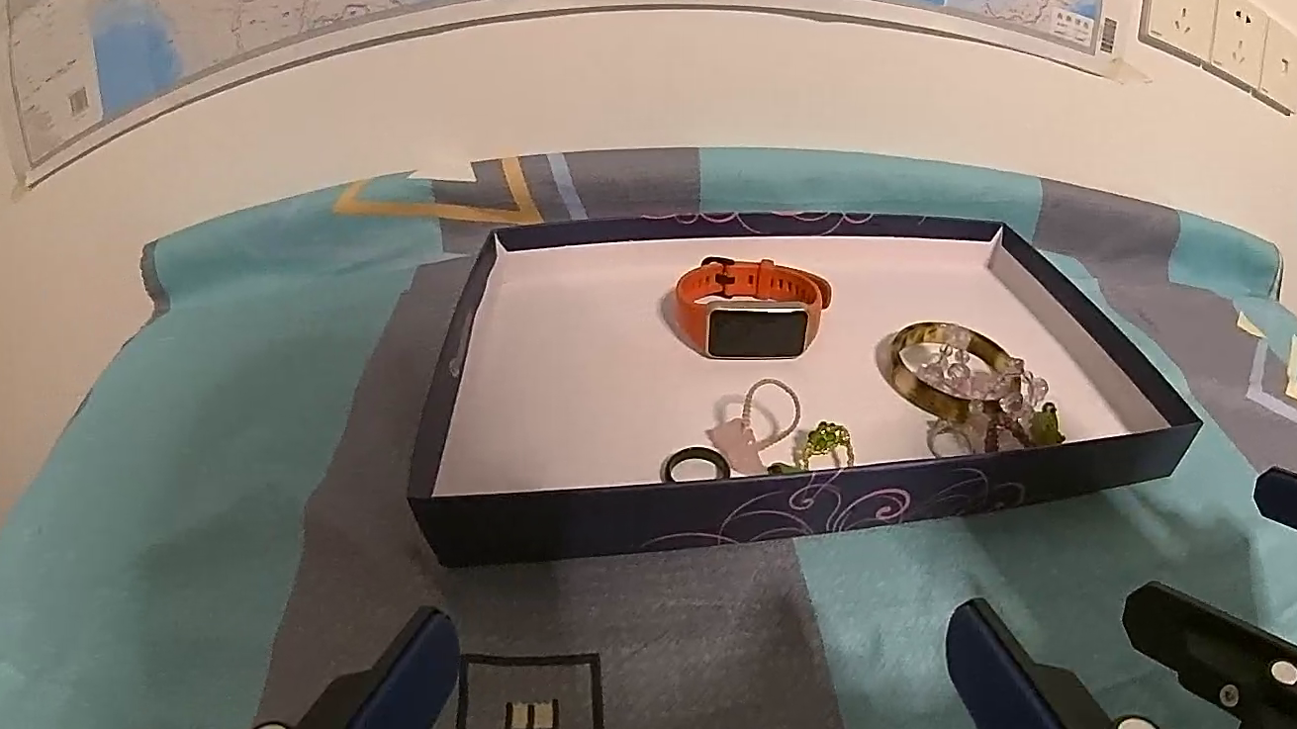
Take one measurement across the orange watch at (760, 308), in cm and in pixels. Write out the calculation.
Physical size: about 6.4 cm
Endpoints: (676, 308), (826, 308)
Apparent size = 826 - 676 = 150 px
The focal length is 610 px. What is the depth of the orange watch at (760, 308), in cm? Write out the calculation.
Depth = focal length * physical size / apparent size = 610 * 6.4 / 150 = 26.0 cm
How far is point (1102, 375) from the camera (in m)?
0.254
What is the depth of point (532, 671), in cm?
15.4
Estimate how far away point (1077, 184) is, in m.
0.384
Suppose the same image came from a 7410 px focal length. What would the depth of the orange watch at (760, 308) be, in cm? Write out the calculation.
Depth = focal length * physical size / apparent size = 7410 * 6.4 / 150 = 316.2 cm
